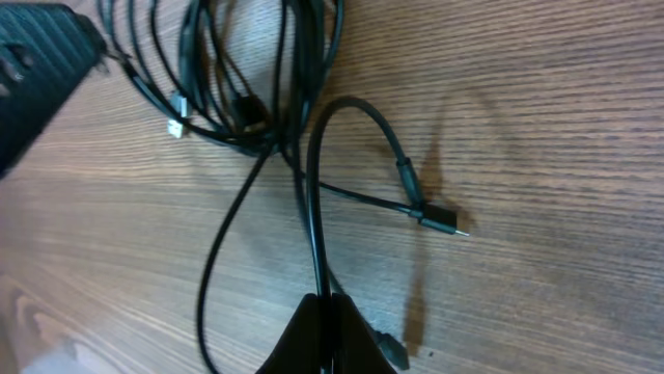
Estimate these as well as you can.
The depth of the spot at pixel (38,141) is thirty-six centimetres.
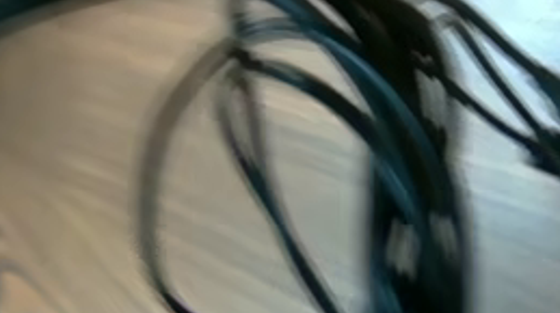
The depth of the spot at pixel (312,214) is thirty-five centimetres.
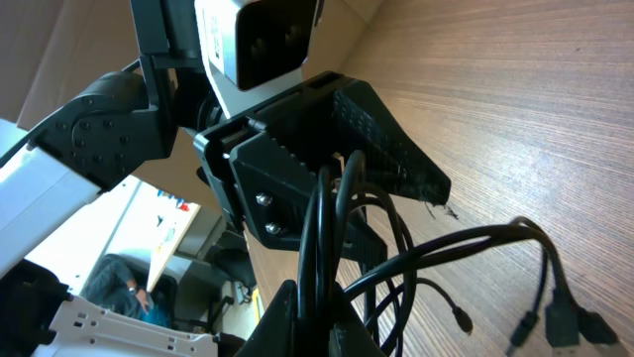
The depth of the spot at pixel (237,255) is two hundred forty-seven centimetres.
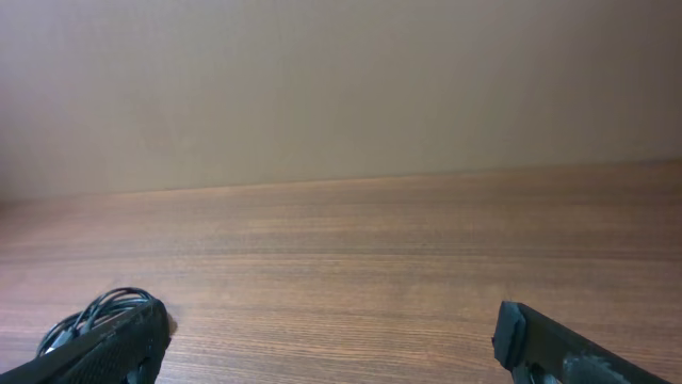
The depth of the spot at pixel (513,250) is thirty-nine centimetres.
